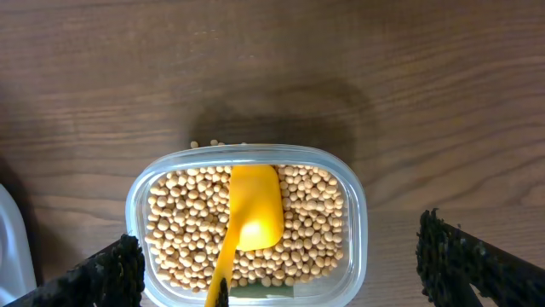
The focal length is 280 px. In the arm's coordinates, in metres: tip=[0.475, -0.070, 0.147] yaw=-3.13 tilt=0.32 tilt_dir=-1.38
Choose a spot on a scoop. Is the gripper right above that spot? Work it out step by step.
Scoop: pixel (256, 218)
Where the gripper would land: (278, 184)
Gap right in the image ≈ -0.013 m
Gap up in the image ≈ -0.019 m
Image right, in the arm's axes = (cos(yaw), sin(yaw)) = (cos(-3.13), sin(-3.13)) = (-1.000, -0.012)
Image up, in the arm's axes = (-sin(yaw), cos(yaw)) = (0.012, -1.000)
Move = gap right · image right + gap up · image up = -0.013 · (-1.000, -0.012) + (-0.019) · (0.012, -1.000) = (0.013, 0.019) m
Goal = tip + move = (0.475, -0.070) + (0.013, 0.019) = (0.488, -0.051) m
Length of the move = √(0.013² + 0.019²) = 0.023 m
Lined up (within 0.02 m)? 0.023 ≥ 0.02, so no
